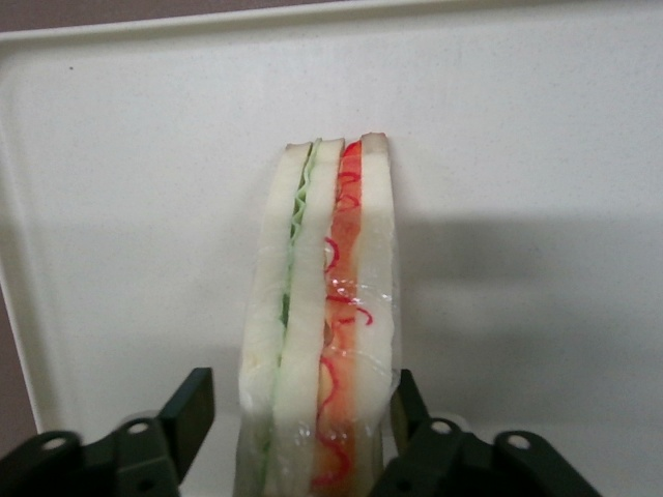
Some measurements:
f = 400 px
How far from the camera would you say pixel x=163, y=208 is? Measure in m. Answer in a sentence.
Pixel x=163, y=208 lies at roughly 0.20 meters from the camera.
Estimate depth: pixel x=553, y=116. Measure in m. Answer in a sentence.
In camera coordinates, pixel x=553, y=116 has a depth of 0.17 meters.
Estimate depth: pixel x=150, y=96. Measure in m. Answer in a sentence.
From the lens, pixel x=150, y=96 is about 0.19 meters away.
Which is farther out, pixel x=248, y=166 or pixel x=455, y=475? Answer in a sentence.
Depth comparison of pixel x=248, y=166 and pixel x=455, y=475: the farther is pixel x=248, y=166.
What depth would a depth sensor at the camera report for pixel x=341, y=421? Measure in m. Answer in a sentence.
Pixel x=341, y=421 is at a depth of 0.12 meters.
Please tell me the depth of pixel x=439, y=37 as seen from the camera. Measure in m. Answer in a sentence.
In this image, the depth of pixel x=439, y=37 is roughly 0.17 meters.
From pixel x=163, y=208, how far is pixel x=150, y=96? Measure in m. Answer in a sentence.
As the crow flies, pixel x=163, y=208 to pixel x=150, y=96 is 0.05 meters.
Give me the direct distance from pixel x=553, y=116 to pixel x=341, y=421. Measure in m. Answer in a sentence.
The Euclidean distance from pixel x=553, y=116 to pixel x=341, y=421 measures 0.15 meters.
